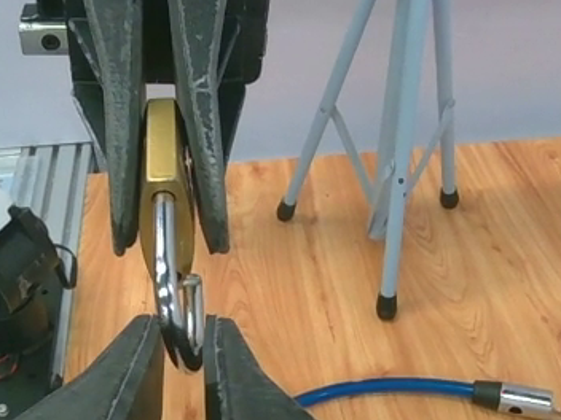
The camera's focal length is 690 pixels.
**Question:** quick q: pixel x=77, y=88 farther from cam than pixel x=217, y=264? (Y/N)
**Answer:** N

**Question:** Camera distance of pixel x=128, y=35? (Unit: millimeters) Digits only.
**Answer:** 161

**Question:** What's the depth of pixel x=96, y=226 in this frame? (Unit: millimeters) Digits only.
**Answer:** 751

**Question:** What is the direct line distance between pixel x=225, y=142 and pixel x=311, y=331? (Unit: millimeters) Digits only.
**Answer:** 467

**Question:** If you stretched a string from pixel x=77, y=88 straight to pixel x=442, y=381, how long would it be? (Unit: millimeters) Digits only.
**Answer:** 478

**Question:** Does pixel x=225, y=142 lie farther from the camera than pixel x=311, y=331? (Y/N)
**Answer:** N

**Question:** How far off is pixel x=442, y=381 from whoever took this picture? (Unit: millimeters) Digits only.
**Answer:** 599

